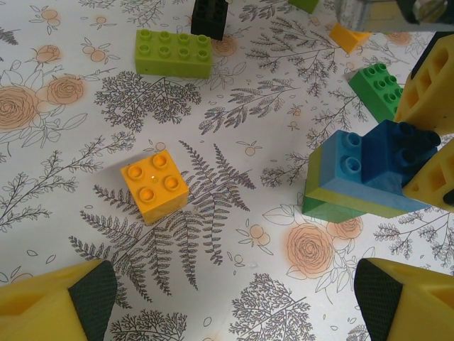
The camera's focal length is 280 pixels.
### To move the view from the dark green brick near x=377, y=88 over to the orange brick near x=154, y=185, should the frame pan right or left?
left

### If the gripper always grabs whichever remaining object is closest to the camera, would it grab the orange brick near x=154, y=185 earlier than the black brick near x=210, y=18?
yes

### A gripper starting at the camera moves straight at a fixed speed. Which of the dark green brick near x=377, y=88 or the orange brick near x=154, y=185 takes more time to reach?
the dark green brick

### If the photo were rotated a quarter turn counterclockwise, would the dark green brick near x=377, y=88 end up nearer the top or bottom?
top

